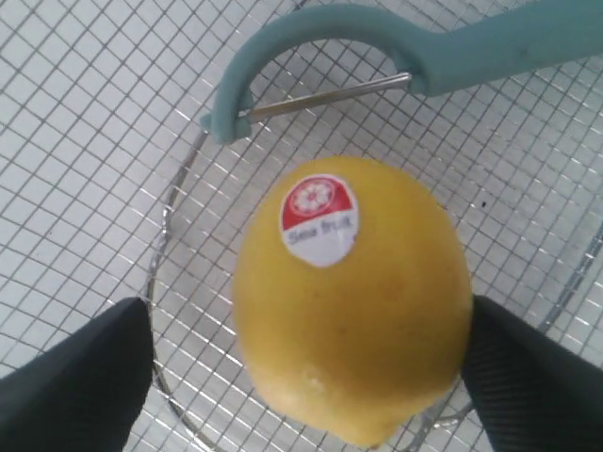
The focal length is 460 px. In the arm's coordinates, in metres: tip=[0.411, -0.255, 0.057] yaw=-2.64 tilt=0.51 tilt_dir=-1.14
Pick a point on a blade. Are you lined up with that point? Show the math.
Blade: pixel (325, 95)
Where the gripper would land: (306, 329)
Gap right in the picture ≈ 0.007 m
Gap up in the picture ≈ 0.069 m
Picture right, in the arm's axes = (cos(yaw), sin(yaw)) = (cos(-2.64), sin(-2.64)) = (-0.877, -0.481)
Picture up, in the arm's axes = (-sin(yaw), cos(yaw)) = (0.481, -0.877)
Move = gap right × picture right + gap up × picture up = 0.007 × (-0.877, -0.481) + 0.069 × (0.481, -0.877) = (0.027, -0.064) m
New position = tip + move = (0.411, -0.255) + (0.027, -0.064) = (0.438, -0.319) m
Length of the move = √(0.027² + (-0.064)²) = 0.069 m
Lined up (within 0.02 m)? 0.069 ≥ 0.02, so no
